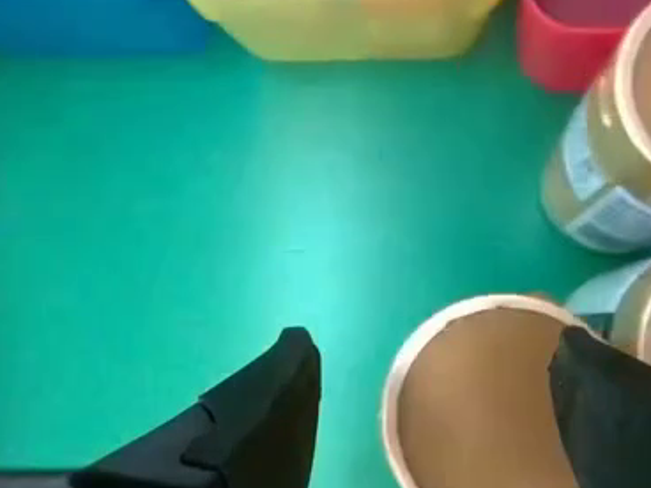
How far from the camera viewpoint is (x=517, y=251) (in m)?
0.25

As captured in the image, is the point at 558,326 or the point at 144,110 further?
the point at 144,110

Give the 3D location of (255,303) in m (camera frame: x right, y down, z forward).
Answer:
(-0.031, 0.027, 0.265)

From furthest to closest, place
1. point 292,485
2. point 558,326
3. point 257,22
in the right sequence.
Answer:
point 257,22 → point 558,326 → point 292,485

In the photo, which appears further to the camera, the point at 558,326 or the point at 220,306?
the point at 220,306

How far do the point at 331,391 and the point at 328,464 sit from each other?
31mm

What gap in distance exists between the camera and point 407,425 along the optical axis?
0.447ft

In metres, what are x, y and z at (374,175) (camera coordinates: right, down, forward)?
(0.023, -0.031, 0.264)

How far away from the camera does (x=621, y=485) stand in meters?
0.07

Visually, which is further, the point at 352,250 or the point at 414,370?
the point at 352,250

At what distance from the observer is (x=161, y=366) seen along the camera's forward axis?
0.884ft

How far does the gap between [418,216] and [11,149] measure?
204 mm

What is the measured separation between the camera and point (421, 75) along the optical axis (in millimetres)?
266

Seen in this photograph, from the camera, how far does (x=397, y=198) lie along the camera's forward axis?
0.26 meters

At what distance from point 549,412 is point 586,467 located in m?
0.05

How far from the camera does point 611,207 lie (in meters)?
0.17

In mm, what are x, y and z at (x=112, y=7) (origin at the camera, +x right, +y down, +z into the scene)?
(-84, -93, 237)

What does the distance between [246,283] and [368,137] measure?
3.46 inches

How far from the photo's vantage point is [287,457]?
0.08m

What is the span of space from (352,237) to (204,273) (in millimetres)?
71

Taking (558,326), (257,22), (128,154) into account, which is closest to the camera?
(558,326)

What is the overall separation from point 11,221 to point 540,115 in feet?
0.84

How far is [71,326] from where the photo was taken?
28.1 cm
